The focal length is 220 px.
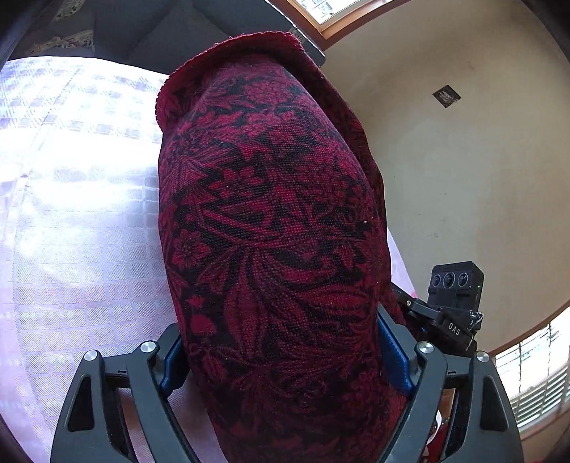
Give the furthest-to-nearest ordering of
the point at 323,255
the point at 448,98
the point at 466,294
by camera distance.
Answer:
the point at 448,98 → the point at 466,294 → the point at 323,255

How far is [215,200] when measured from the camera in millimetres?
74

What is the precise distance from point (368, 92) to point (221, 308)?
1623mm

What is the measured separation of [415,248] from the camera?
1163 millimetres

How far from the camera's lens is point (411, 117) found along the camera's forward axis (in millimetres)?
1123

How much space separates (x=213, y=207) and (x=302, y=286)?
0.131 feet

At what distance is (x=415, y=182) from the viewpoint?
114.4 centimetres

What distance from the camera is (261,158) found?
0.075 meters

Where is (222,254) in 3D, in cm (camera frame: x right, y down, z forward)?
(-2.1, 0.8, 7.2)

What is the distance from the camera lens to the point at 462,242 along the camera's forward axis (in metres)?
0.983

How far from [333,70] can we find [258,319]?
1.394 meters

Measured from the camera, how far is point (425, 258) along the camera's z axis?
1.122 metres

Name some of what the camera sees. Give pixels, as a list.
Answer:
- black clamp (452, 329)

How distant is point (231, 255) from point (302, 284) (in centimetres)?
2.5

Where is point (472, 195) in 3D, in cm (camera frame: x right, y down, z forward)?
(109.3, -22.3, 93.4)

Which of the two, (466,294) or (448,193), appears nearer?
(466,294)

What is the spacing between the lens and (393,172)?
122.3cm

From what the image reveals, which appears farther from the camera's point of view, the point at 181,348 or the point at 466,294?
the point at 466,294
